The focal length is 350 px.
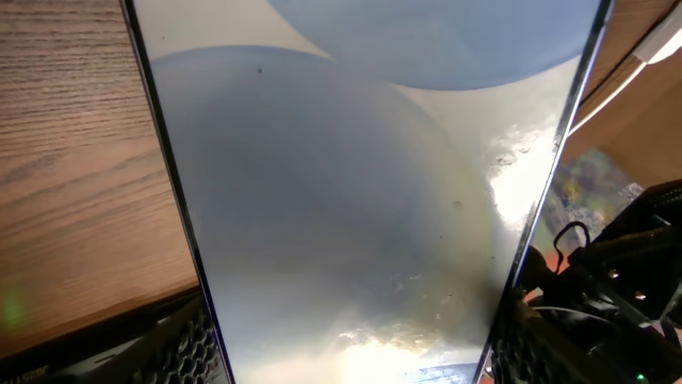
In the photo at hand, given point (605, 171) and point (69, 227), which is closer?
point (69, 227)

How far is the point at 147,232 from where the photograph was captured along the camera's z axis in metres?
0.24

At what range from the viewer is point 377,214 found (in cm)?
7.6

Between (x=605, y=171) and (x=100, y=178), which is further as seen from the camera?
(x=605, y=171)

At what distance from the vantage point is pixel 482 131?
6.6 centimetres

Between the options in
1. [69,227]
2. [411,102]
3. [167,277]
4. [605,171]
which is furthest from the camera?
[605,171]

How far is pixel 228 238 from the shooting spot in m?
0.08

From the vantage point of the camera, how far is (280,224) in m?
0.08

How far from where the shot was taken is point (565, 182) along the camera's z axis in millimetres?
895

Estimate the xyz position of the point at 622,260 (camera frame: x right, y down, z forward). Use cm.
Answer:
(22.3, 5.4, 27.1)

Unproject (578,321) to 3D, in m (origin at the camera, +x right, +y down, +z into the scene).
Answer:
(0.253, 0.138, 0.367)

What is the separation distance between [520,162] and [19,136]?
0.19 m

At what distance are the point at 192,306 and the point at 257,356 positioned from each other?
2.5cm

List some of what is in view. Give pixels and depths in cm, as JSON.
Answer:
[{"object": "phone", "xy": [362, 192], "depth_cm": 7.3}]

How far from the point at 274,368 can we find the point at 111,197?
16.2 cm

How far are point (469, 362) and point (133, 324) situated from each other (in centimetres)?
30.2

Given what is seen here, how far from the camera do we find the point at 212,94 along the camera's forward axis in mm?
62

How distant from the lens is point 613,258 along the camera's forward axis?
27.4 cm
